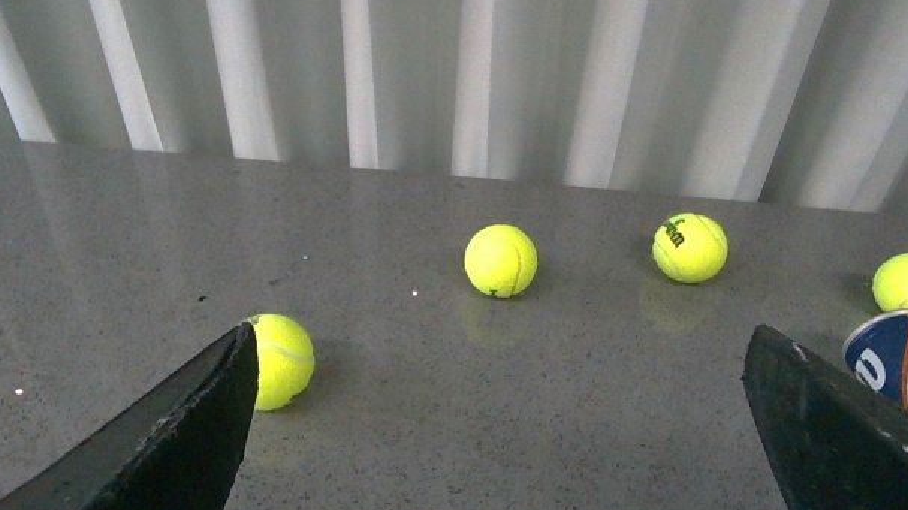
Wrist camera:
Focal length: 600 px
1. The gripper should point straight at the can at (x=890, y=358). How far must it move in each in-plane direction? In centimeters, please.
Slide 29.5 centimetres to the right and 21.0 centimetres down.
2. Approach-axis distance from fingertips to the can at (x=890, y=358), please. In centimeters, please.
Roughly 22.3 centimetres.
